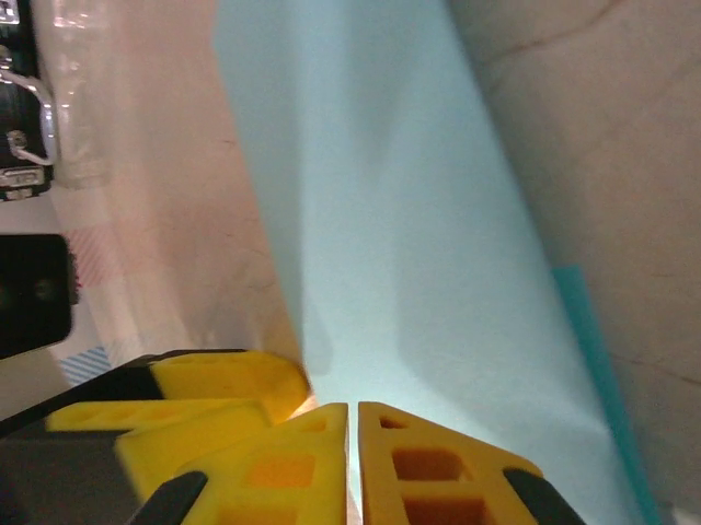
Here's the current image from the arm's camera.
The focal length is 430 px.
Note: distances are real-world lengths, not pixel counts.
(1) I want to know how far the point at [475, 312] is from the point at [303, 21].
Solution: 8.5 centimeters
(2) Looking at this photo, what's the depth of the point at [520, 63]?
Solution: 7.4 centimeters
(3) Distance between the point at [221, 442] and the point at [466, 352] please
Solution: 7.0 centimeters
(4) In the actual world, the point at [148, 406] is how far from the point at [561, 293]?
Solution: 11.4 centimeters
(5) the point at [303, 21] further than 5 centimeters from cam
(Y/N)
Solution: Y
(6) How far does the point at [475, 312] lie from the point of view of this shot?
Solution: 9.5 centimeters
